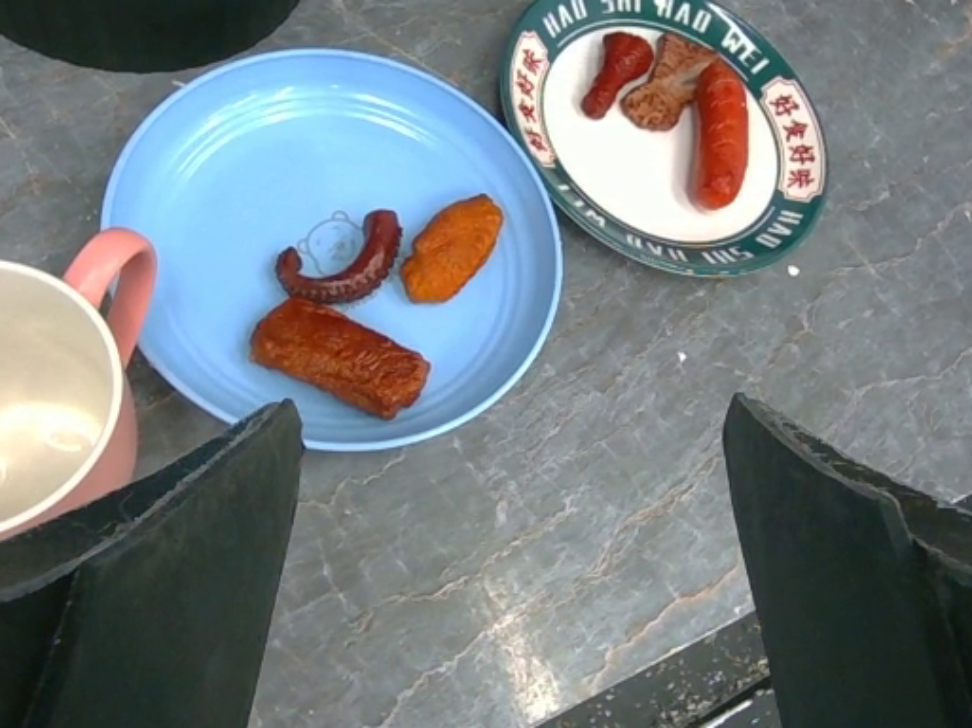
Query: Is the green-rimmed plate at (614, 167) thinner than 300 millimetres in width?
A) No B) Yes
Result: B
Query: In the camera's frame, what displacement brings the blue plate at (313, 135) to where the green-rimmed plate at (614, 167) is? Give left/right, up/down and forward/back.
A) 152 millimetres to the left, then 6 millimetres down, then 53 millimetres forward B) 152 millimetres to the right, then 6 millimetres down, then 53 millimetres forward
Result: B
